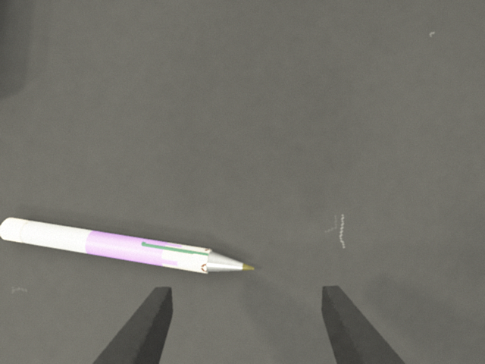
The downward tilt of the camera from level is 68 degrees.
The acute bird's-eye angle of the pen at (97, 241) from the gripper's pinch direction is 10 degrees.
